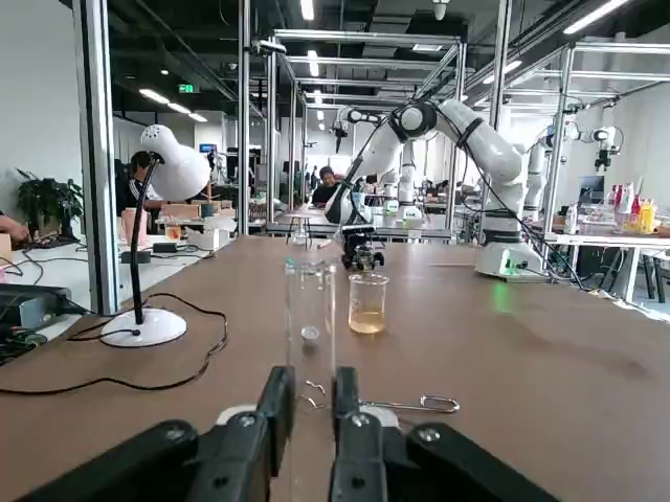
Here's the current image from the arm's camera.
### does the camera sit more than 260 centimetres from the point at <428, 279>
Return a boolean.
False

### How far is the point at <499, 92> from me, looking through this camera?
The depth is 205.0 centimetres.

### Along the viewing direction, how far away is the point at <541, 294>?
The depth is 108.7 centimetres.

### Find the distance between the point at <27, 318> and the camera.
The camera is 70.2 centimetres from the point at <27, 318>.

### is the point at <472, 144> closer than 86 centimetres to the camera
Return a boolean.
False

